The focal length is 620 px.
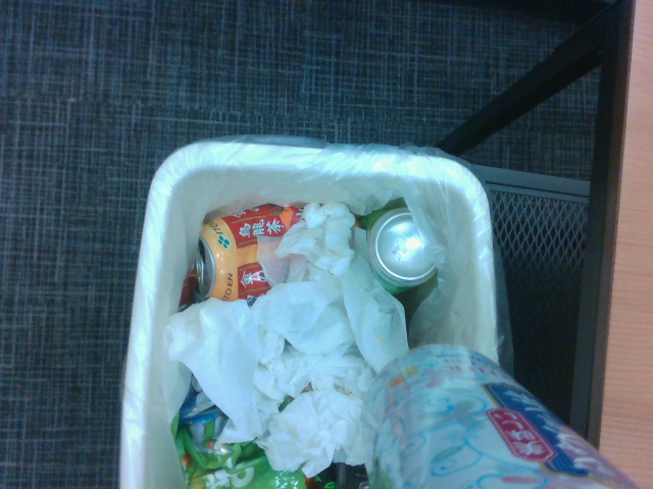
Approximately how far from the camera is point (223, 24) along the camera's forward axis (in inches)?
29.58

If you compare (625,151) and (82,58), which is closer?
(625,151)

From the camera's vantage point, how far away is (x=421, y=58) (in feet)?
2.575

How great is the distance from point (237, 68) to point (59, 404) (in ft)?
1.450

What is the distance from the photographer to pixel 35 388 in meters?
0.702

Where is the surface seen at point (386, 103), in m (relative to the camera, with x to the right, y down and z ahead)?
(0.073, -0.170, 0.776)

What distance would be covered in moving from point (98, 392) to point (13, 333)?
0.377 feet

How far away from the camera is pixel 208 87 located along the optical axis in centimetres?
74.6

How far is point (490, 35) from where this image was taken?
79.8cm

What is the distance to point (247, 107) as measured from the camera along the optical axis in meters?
0.752

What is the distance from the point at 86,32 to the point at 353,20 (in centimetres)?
31.8

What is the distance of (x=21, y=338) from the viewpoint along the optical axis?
703 millimetres

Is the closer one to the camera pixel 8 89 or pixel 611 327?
pixel 611 327

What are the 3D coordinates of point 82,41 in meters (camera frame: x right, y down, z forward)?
(-0.286, -0.231, 0.728)

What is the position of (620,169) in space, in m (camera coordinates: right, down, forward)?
(0.151, -0.036, 0.322)

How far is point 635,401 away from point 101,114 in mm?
631

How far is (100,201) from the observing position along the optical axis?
72.3 cm

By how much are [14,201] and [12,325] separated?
5.54 inches

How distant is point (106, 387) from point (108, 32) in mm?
414

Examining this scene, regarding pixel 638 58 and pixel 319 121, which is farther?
pixel 319 121

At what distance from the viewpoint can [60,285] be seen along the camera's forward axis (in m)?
0.712
